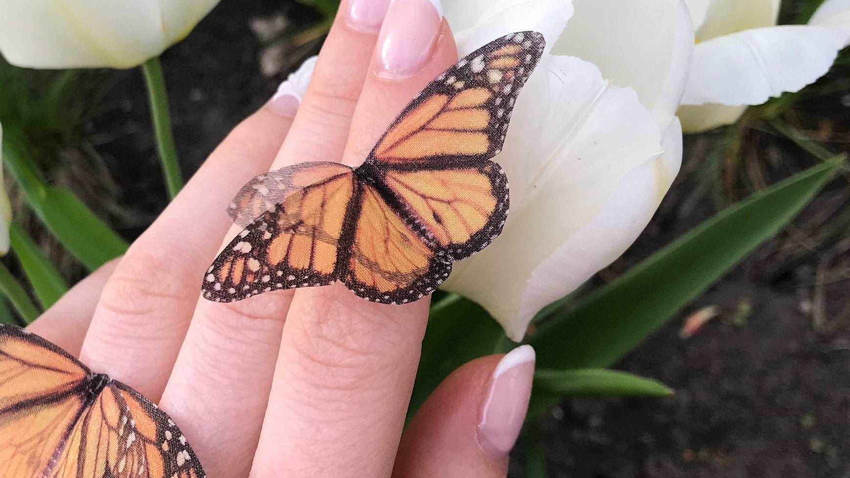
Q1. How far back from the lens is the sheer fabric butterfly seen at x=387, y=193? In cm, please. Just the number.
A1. 17.1

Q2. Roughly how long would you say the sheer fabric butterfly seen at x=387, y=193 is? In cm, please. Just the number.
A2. 5.9

